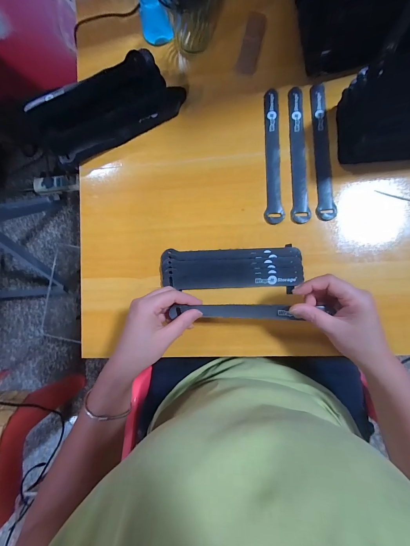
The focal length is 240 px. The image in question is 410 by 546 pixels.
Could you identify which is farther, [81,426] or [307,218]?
[307,218]

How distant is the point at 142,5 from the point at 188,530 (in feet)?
2.151

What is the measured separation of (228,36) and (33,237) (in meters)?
0.991

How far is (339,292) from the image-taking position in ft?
0.863

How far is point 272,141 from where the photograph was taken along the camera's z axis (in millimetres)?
370

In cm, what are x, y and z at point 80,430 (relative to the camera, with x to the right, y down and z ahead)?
(-14.5, 18.4, 28.2)

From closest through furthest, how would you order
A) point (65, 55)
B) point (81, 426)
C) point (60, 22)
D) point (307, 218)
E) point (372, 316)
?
point (372, 316)
point (81, 426)
point (307, 218)
point (60, 22)
point (65, 55)

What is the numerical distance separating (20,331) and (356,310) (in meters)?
1.164

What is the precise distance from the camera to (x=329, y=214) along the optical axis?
0.349 m

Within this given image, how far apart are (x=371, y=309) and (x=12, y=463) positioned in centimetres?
93.9

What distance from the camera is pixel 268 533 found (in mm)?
160

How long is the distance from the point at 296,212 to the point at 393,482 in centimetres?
30.3

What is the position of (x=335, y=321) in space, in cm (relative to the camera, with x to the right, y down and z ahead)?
(14.6, 5.4, 26.9)

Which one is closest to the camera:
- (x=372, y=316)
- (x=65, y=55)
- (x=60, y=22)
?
(x=372, y=316)

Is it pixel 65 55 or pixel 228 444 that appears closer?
pixel 228 444

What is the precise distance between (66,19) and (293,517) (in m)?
0.834

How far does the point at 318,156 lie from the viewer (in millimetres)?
362

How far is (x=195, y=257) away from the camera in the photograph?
365 mm

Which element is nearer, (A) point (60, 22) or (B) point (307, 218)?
(B) point (307, 218)

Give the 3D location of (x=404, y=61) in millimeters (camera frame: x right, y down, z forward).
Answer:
(290, -308, 350)

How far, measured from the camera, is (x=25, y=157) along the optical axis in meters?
1.049

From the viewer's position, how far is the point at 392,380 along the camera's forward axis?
258 millimetres

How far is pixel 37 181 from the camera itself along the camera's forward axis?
0.970m
